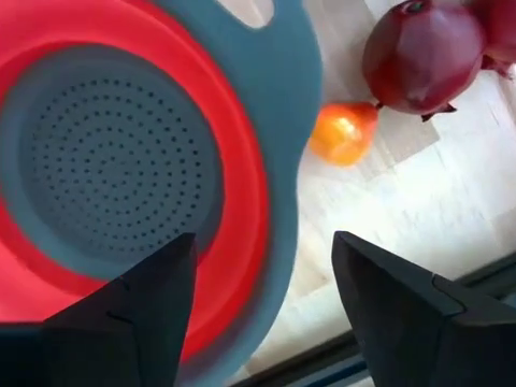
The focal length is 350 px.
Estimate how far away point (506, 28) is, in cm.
13.3
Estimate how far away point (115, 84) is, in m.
0.185
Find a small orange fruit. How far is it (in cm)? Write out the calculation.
Location: (340, 143)
Endpoints: (332, 163), (355, 103)
Apparent span = √((355 − 332)² + (163 − 103)²) = 64 px
Real span ≈ 3.0 cm
Depth = focal length × real span ÷ apparent span = 350 × 3.0 ÷ 64 = 16.4 cm
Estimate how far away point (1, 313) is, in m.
0.192
